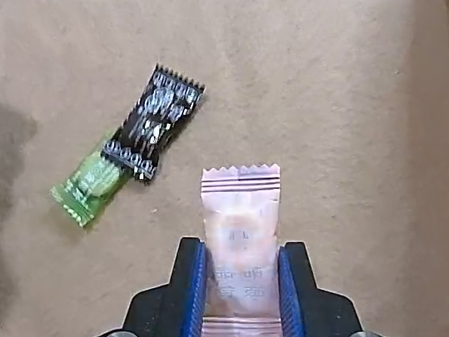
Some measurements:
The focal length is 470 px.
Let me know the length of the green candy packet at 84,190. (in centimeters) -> Best guess, 3.2 cm.
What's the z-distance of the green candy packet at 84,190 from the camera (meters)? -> 0.204 m from the camera.
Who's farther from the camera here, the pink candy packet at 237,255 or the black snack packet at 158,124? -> The black snack packet is more distant.
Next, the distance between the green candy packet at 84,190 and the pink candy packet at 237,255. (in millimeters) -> Roughly 108 mm in a straight line.
